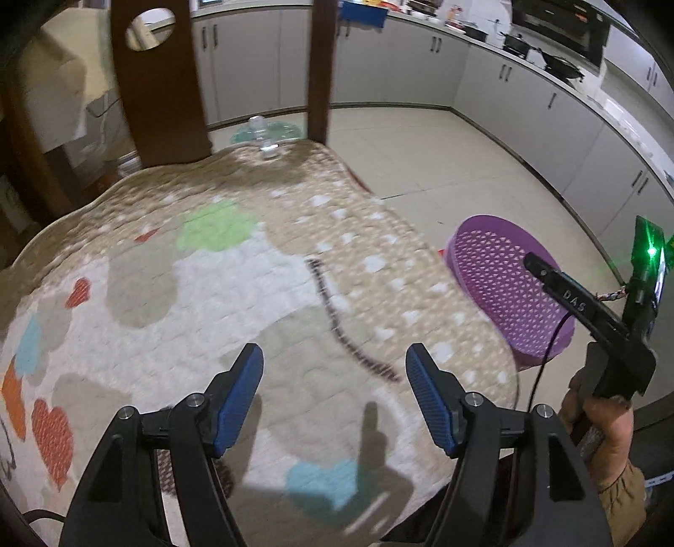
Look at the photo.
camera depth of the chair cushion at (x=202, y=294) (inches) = 7.7
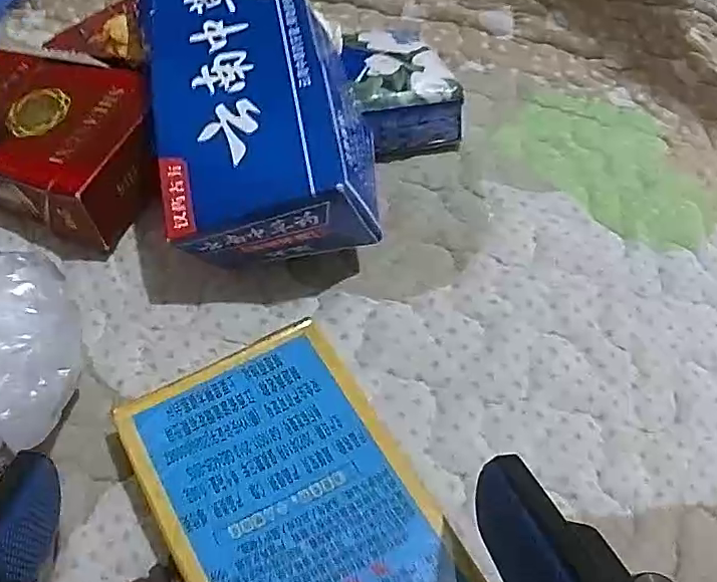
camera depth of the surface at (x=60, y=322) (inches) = 5.4
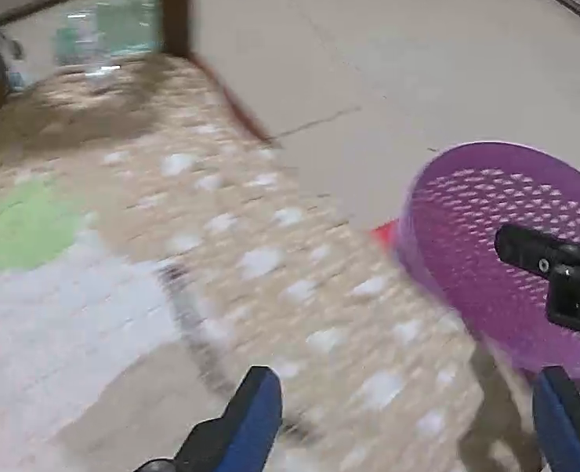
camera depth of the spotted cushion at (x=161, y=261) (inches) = 10.4
